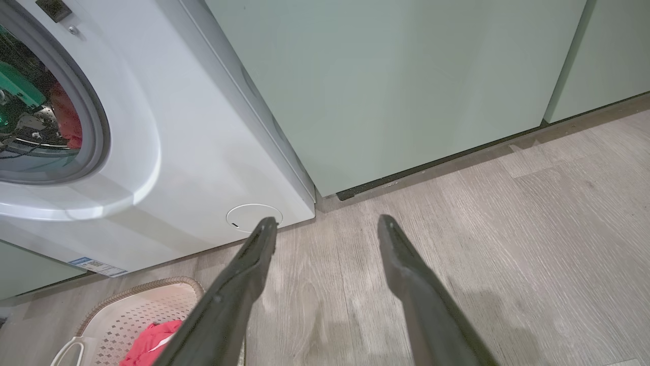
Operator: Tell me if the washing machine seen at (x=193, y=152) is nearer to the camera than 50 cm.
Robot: Yes
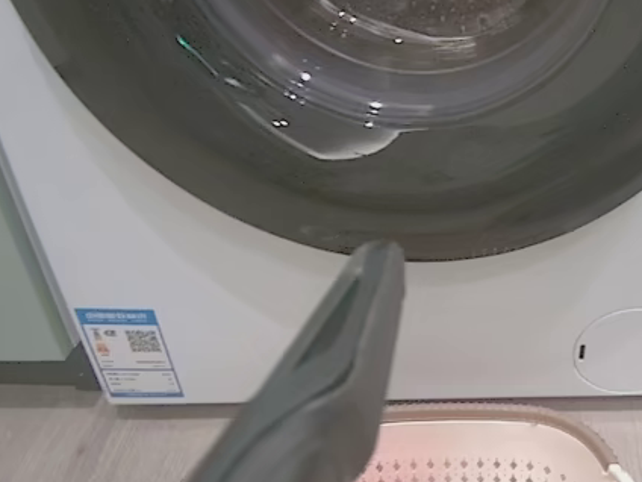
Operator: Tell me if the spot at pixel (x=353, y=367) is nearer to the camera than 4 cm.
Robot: No
